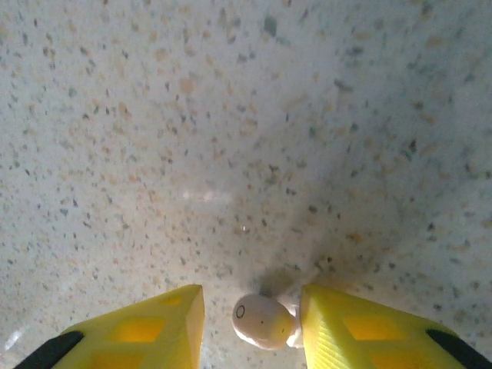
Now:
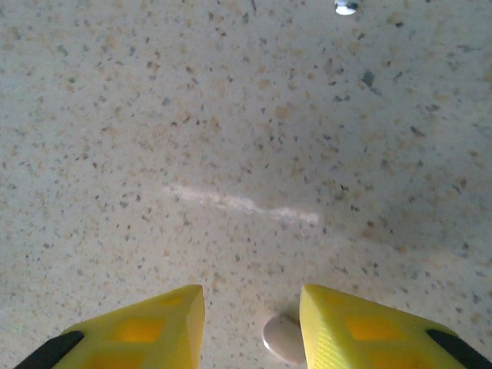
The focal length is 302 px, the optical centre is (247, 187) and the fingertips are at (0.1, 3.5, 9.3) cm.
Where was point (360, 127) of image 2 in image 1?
[275, 90]
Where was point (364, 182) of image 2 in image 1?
[295, 159]
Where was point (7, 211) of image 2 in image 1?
out of view
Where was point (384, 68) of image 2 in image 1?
[286, 9]
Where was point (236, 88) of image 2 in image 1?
[134, 65]
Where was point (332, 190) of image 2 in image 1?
[261, 172]
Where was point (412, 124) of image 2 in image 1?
[334, 77]
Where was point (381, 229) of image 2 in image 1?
[327, 214]
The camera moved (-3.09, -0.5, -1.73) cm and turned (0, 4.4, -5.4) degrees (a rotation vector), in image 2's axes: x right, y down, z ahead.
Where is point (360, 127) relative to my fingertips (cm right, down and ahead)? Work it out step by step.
In image 1: (275, 90)
Lens distortion: small
Corrected for the turn = (275, 90) rotated by (0, -4.4, 5.4) degrees = (261, 92)
Disparity in x = 261 - 360 = -99 px
Pixels from centre = 261 - 247 = 14 px
Depth = (focal length * move right - pixels from centre * move ahead) / disparity = (302 * (-3.09) - 14 * (-1.73)) / (-99) = (-933.18 - (-24.22)) / (-99) = -908.96 / (-99) = 9.2 cm
Right of the camera = (x - centre x) * depth / focal length = (360 - 247) * 9.2 / 302 = 3.4 cm
Down from the camera = (y - centre y) * depth / focal length = (127 - 187) * 9.2 / 302 = -1.8 cm
From the fingertips = (right, down, depth) - fingertips = (3.4, -1.8, 9.2) - (0.1, 3.5, 9.3) = (3.3, -5.3, -0.1) cm
Between the fingers? no
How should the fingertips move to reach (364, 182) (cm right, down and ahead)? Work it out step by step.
In image 1: (295, 159)
Lens distortion: small
Corrected for the turn = (295, 159) rotated by (0, -4.4, 5.4) degrees = (274, 163)
Disparity in x = 274 - 364 = -90 px
Pixels from centre = 274 - 247 = 27 px
Depth = (focal length * move right - pixels from centre * move ahead) / disparity = (302 * (-3.09) - 27 * (-1.73)) / (-90) = (-933.18 - (-46.71)) / (-90) = -886.47 / (-90) = 9.8 cm
Right of the camera = (x - centre x) * depth / focal length = (364 - 247) * 9.8 / 302 = 3.8 cm
Down from the camera = (y - centre y) * depth / focal length = (182 - 187) * 9.8 / 302 = -0.2 cm
From the fingertips = (right, down, depth) - fingertips = (3.8, -0.2, 9.8) - (0.1, 3.5, 9.3) = (3.7, -3.7, 0.5) cm
Between the fingers? no
